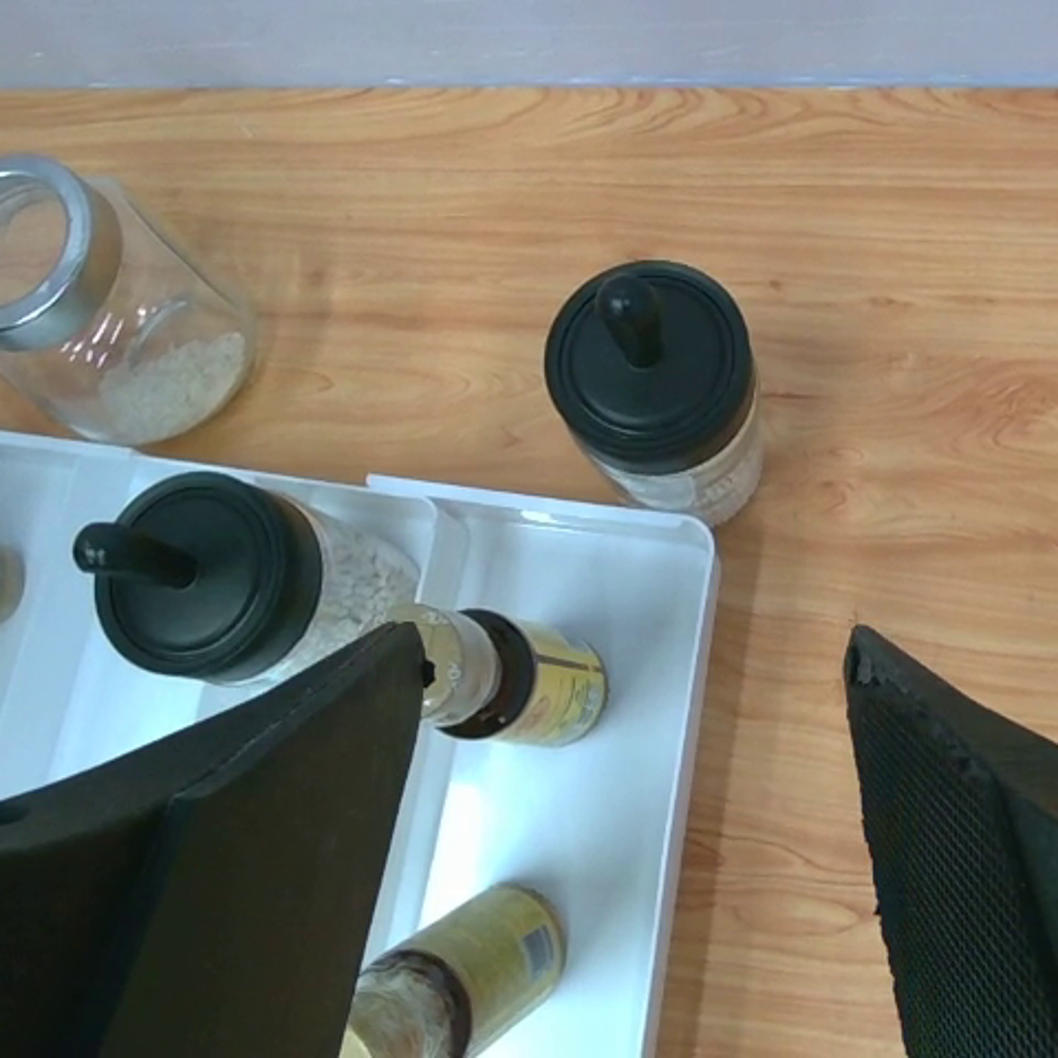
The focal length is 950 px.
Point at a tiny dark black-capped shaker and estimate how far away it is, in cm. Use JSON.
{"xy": [646, 342], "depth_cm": 26.3}
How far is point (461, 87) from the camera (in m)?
0.439
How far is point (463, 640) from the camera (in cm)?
22.6
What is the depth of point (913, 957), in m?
0.102
